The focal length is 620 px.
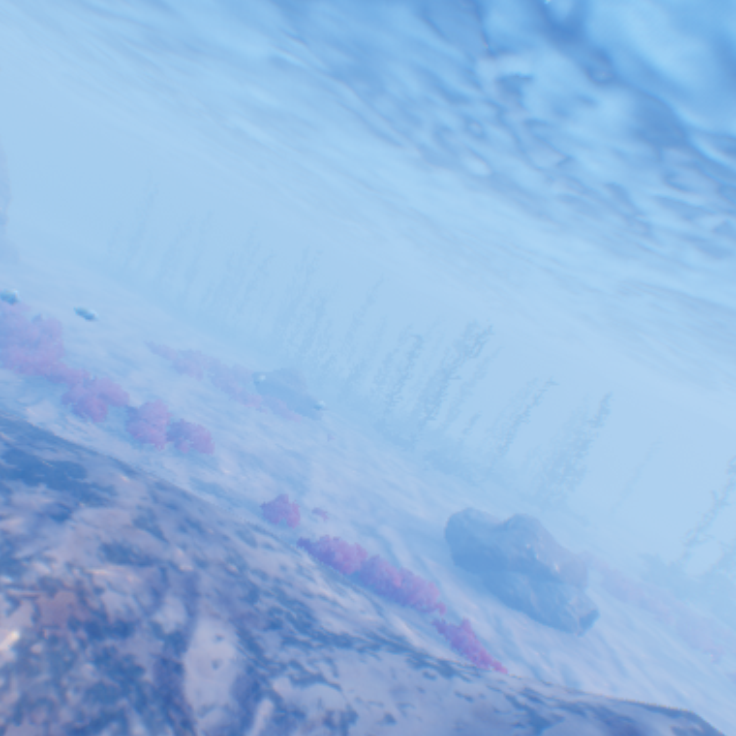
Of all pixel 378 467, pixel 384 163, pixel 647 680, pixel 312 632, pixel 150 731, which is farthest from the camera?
pixel 384 163

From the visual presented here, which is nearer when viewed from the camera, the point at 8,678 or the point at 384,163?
the point at 8,678

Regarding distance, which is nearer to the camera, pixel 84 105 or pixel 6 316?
pixel 6 316

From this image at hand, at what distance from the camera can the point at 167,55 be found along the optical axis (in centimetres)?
3130

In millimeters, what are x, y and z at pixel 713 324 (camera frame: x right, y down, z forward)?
(16601, -1867, 33166)

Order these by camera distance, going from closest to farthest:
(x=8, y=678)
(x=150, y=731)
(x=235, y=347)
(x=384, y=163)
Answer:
(x=8, y=678)
(x=150, y=731)
(x=384, y=163)
(x=235, y=347)

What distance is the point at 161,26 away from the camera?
89.3ft

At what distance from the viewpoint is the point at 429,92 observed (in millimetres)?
21232

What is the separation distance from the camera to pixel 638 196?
21844 millimetres

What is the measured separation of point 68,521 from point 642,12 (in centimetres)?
1356

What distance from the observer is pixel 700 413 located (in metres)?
73.5

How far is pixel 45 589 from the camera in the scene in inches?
202

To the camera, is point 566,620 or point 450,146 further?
point 450,146

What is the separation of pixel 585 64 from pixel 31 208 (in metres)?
74.1

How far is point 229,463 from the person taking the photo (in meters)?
17.4

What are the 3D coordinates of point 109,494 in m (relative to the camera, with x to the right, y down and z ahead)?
(-3.26, 1.60, 7.29)

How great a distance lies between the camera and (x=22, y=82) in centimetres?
7225

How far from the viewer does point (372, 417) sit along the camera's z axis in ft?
131

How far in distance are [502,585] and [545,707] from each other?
41.7ft

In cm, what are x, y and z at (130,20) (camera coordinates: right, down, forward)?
(-1090, -1555, 2846)

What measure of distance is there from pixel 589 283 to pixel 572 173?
51.5ft

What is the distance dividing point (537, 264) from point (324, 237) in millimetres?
46350

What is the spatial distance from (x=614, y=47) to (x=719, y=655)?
2228cm
